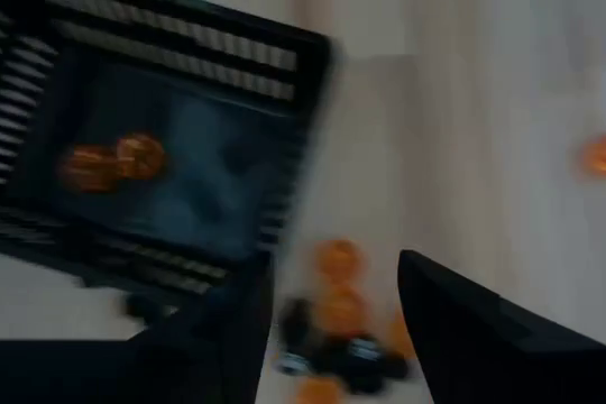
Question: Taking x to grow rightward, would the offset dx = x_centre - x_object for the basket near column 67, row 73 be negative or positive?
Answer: Positive

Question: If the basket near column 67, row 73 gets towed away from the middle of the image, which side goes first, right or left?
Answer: Left

